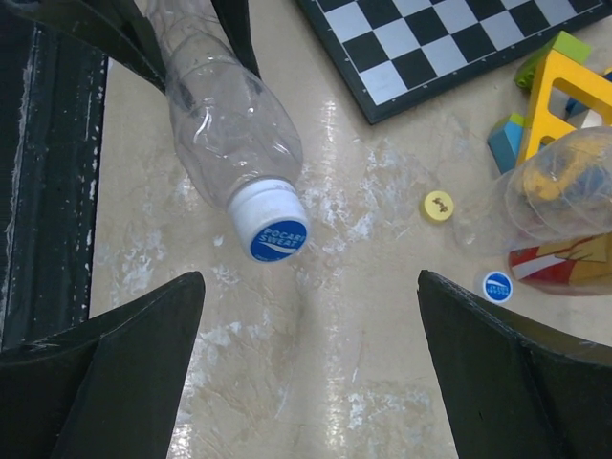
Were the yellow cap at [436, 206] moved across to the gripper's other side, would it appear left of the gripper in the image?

yes

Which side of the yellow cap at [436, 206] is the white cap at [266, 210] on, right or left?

left

